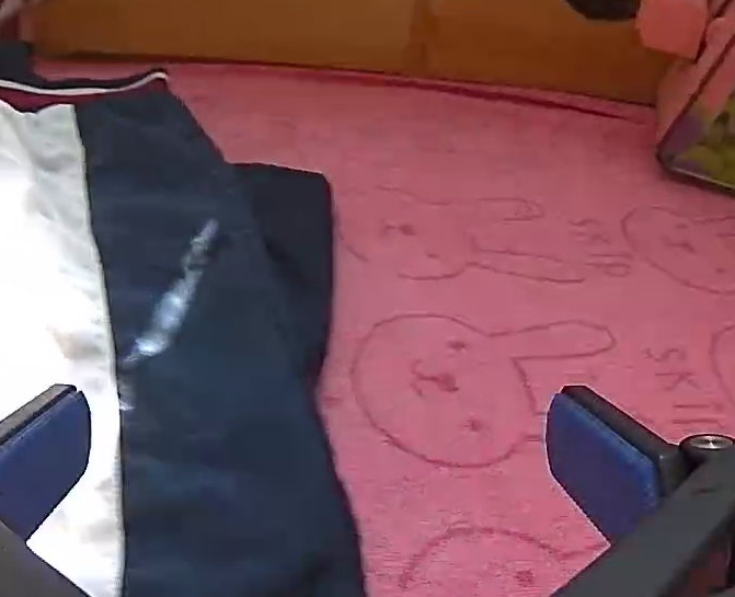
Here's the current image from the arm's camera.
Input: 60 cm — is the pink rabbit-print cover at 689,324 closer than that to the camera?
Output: yes
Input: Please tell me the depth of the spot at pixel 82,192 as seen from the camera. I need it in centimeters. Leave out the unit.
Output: 26.8
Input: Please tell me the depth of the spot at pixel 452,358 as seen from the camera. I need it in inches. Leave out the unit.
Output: 11.2
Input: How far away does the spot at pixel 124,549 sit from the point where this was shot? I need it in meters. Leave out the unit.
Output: 0.169
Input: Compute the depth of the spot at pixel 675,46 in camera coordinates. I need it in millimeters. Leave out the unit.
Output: 434
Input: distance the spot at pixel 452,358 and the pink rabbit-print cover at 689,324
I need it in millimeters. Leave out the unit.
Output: 107
